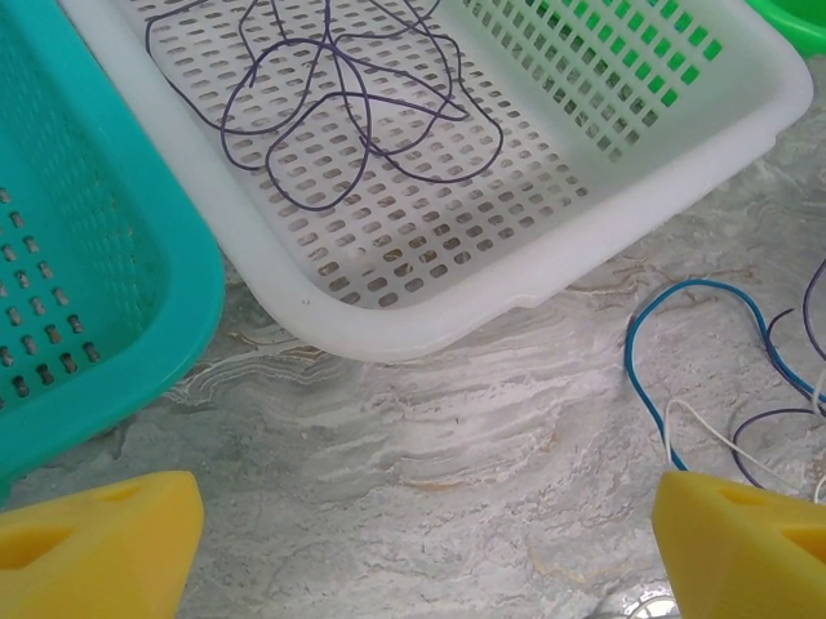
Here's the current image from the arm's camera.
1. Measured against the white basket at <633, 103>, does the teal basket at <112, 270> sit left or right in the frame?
left
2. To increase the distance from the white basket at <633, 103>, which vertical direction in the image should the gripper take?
down
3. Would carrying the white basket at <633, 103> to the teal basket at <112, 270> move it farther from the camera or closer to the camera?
closer
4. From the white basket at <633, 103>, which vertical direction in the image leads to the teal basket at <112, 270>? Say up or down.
down
